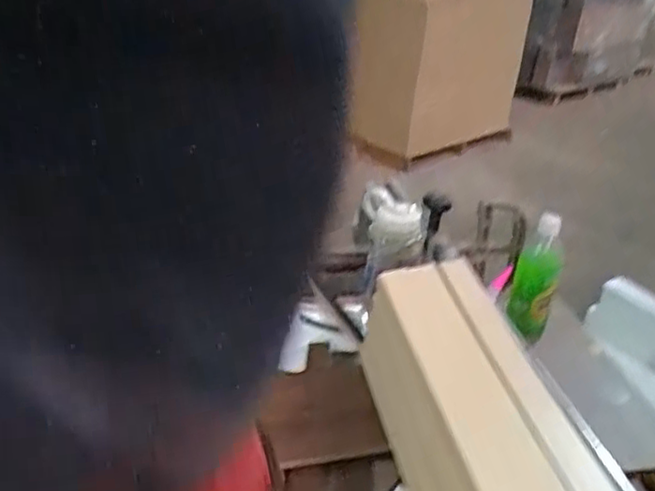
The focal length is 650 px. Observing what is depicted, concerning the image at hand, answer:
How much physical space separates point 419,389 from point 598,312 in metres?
1.302

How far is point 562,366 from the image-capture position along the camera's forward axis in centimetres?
100.8

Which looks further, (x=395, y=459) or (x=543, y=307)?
(x=543, y=307)

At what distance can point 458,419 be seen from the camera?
0.813 metres

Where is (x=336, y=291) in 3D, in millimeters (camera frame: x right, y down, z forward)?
(16, 81, 1133)

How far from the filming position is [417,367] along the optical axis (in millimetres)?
835

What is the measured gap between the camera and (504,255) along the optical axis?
1.001m

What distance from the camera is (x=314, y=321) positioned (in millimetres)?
1042

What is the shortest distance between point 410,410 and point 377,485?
0.098 meters

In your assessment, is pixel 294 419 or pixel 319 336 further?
pixel 319 336

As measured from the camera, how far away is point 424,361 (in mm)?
837

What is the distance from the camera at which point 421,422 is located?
0.800m

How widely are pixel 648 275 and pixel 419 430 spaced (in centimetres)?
156.6

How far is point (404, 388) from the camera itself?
826 millimetres

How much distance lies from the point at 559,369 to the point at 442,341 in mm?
268

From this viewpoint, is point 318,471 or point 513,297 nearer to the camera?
point 318,471

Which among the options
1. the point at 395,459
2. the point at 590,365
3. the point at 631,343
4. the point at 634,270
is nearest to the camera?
the point at 395,459

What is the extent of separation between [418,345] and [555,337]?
308 mm

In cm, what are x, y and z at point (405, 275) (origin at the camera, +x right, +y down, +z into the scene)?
(10.4, 4.1, 86.7)

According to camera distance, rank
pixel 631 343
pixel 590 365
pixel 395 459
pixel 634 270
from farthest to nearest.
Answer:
pixel 634 270 → pixel 631 343 → pixel 590 365 → pixel 395 459

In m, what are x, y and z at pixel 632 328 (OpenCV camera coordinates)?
(0.870, 0.237, 1.862)

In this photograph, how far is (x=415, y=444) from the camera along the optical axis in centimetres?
79.0
